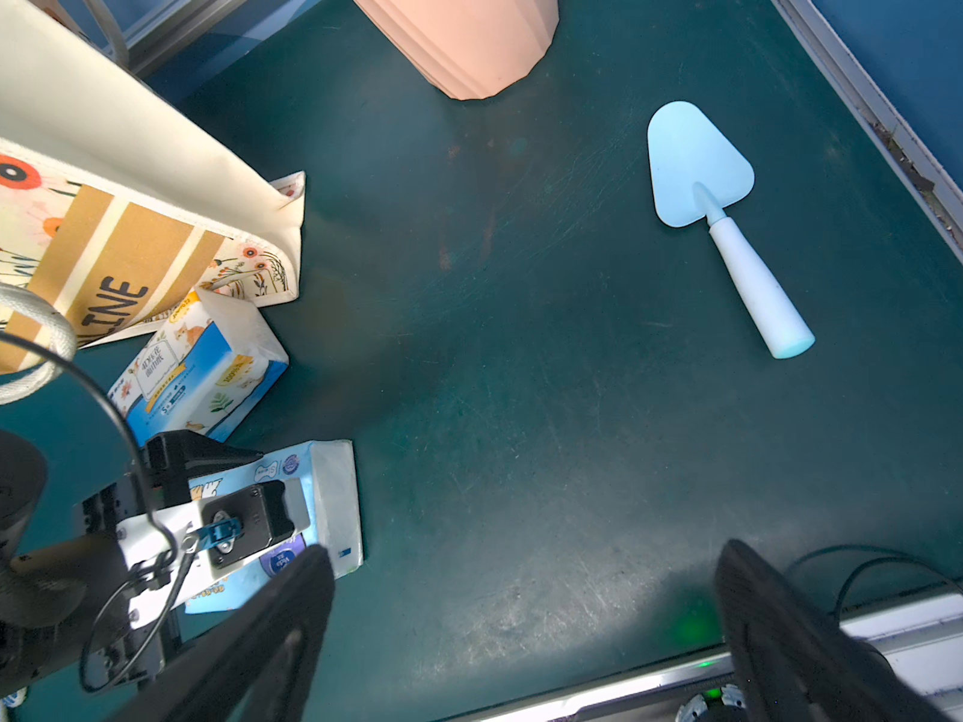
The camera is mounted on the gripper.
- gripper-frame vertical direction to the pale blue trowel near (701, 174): up
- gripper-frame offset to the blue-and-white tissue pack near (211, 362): left 26.8 cm / down 8.5 cm / forward 24.3 cm
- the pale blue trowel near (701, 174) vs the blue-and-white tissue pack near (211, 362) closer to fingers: pale blue trowel
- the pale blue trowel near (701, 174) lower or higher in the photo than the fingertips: higher
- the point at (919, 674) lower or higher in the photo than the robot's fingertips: lower
